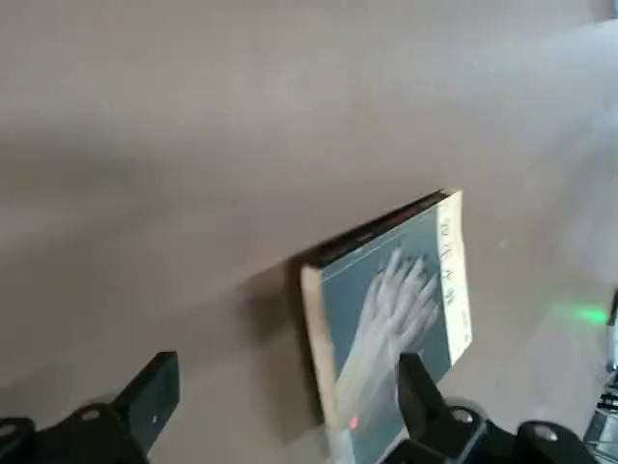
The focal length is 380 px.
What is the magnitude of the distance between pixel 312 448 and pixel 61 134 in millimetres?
253

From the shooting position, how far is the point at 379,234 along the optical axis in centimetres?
26.2

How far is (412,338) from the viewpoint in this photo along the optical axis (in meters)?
0.306

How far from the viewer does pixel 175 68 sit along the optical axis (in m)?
0.184

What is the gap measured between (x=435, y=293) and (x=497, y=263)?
0.183 m

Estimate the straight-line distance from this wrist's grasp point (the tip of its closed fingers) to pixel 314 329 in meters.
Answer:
0.068

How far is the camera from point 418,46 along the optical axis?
1.037ft

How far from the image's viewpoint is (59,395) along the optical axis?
0.162 metres

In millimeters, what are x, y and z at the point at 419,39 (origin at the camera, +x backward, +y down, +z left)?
(-316, -168, -92)

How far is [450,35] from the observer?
34.8cm

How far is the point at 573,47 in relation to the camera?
587 millimetres

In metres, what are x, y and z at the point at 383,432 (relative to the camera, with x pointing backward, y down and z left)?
(-0.278, 0.145, -0.055)

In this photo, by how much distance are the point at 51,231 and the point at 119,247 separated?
2.7cm

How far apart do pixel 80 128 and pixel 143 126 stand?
2.6cm

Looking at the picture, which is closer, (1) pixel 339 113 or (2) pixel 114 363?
(2) pixel 114 363

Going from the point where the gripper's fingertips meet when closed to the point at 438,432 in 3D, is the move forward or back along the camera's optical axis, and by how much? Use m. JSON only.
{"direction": "back", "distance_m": 0.066}

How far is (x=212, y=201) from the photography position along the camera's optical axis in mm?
203

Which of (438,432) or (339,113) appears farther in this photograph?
(339,113)

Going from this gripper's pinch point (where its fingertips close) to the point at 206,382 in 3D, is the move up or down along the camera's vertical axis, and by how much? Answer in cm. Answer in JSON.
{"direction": "down", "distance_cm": 3.1}

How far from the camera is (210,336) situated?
0.209 metres

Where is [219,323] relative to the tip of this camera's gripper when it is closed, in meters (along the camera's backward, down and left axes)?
(-0.056, -0.002, 0.043)

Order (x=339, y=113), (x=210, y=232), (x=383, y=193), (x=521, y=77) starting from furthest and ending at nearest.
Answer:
1. (x=521, y=77)
2. (x=383, y=193)
3. (x=339, y=113)
4. (x=210, y=232)

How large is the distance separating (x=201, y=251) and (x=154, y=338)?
0.163ft

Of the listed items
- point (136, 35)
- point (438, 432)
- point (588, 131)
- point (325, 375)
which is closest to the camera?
point (438, 432)

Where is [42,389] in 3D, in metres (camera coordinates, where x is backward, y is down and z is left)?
(-0.158, 0.064, 0.114)

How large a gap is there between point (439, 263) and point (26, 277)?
295 mm
